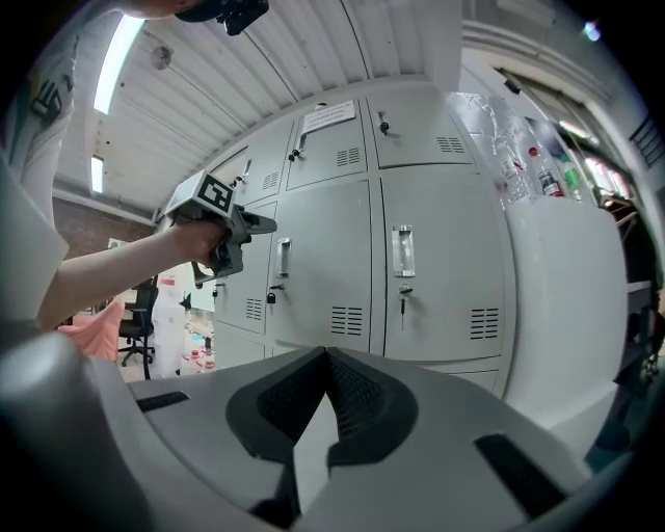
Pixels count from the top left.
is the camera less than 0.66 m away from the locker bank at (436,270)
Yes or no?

yes

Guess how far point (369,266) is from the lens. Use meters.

0.332 m

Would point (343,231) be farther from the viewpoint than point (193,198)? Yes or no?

yes

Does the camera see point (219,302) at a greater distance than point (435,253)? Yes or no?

yes

